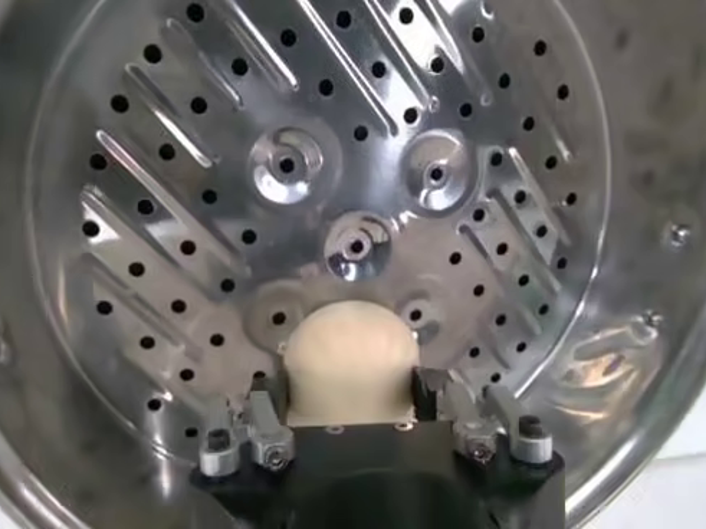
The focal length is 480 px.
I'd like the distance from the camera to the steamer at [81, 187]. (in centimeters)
roughly 18.7 centimeters
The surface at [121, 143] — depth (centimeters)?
roughly 18.7 centimeters
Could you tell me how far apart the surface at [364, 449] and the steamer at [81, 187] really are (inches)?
roughly 5.9 inches
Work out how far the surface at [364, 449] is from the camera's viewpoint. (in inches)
roughly 6.0 inches
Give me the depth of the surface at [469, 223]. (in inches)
roughly 9.6 inches
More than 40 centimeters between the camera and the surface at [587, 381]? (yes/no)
no
